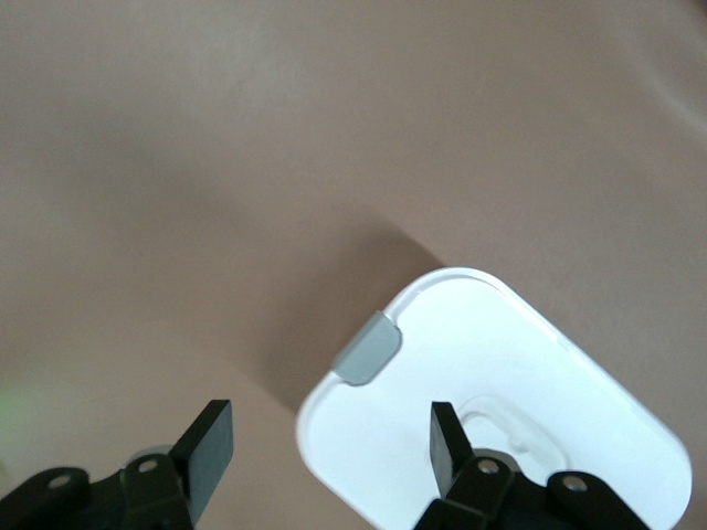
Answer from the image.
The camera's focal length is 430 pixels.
Operator: Suppose a calibration error shifted a marker from the clip at 369,348 to the lid at 530,364. In which direction is the shift, right or left?
Robot: Right.
Operator: Seen from the camera, is the motion right or left when the hand shifts sideways from where the lid at 530,364 is to where the clip at 369,348 is?
Robot: Left.
